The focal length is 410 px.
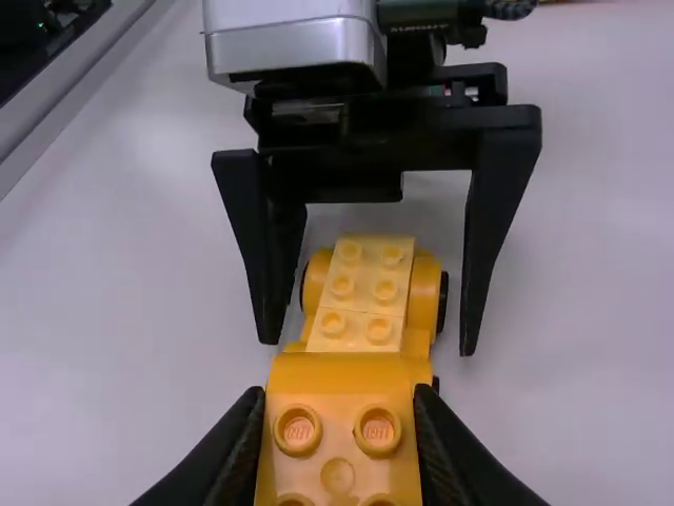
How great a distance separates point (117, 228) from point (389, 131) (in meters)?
0.189

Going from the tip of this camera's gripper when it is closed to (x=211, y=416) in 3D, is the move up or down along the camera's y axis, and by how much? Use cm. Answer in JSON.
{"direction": "down", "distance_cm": 3.1}

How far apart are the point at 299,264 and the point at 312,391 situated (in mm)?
131

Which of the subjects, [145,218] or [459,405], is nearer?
[459,405]

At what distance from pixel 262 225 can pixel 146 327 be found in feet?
0.302

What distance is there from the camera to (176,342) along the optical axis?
19.6cm

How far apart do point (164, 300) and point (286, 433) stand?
15.2cm

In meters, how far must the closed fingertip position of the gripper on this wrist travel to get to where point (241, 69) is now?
0.083

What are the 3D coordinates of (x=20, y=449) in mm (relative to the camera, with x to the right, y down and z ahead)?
(-134, 81, 173)

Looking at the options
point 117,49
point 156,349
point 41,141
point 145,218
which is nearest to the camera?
point 156,349

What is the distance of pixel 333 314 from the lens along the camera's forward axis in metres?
0.148

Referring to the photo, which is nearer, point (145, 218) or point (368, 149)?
point (368, 149)

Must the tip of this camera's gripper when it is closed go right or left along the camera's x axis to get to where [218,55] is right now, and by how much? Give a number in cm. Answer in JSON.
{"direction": "left", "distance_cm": 2.9}

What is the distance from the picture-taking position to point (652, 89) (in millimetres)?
272

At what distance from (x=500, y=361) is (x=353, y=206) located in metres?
0.115

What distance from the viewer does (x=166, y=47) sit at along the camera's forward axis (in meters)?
0.412

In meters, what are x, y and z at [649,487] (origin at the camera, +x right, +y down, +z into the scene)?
(0.104, 0.077, 0.137)

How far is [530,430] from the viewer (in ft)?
0.500

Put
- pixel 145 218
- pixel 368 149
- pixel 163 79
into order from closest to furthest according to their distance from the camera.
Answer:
pixel 368 149
pixel 145 218
pixel 163 79

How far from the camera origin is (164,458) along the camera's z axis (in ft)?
0.535

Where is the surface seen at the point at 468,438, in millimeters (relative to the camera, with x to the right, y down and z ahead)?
(21, 30, 68)

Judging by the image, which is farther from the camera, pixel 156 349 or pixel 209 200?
pixel 209 200

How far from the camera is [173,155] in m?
0.294

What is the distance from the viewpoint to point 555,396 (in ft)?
0.521

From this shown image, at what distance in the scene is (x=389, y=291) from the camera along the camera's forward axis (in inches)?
6.00

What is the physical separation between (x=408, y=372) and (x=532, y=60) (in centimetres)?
31.2

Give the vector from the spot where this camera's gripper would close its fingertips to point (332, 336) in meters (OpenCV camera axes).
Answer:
(-0.003, -0.008, 0.047)
